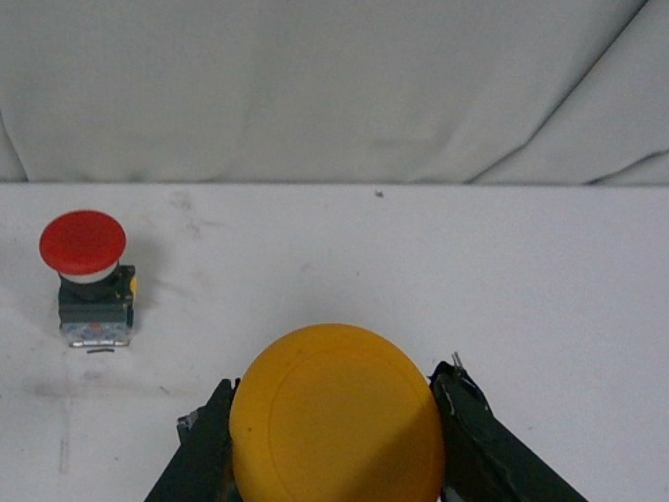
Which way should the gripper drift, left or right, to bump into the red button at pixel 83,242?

Left

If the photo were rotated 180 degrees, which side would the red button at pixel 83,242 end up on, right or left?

Right

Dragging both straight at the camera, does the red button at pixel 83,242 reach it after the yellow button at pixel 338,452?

Yes

